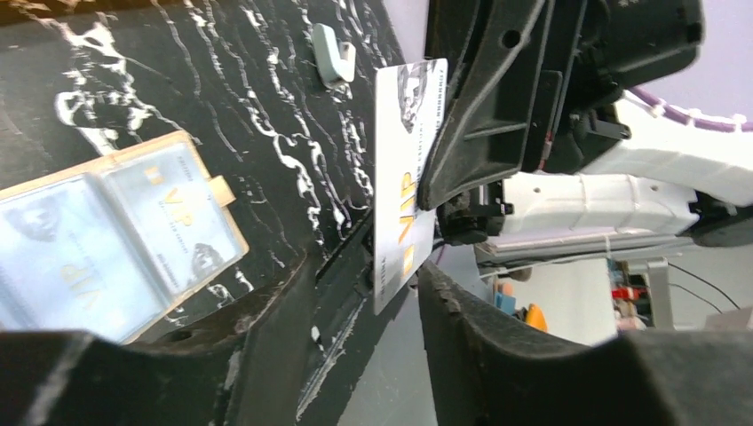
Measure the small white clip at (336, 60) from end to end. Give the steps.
Real span ~ 6.4 cm
Edge pixels: (329, 27), (341, 82)
Span in the image = sqrt((341 - 329)**2 + (82 - 27)**2) = 56 px
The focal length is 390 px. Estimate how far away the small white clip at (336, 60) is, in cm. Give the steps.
Depth = focal length * real span / span in the image = 390 * 6.4 / 56 = 44.6 cm
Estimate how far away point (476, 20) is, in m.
0.17
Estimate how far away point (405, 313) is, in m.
0.52
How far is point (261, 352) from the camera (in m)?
0.08
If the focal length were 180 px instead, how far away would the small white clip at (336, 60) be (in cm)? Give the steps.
Depth = focal length * real span / span in the image = 180 * 6.4 / 56 = 20.6 cm
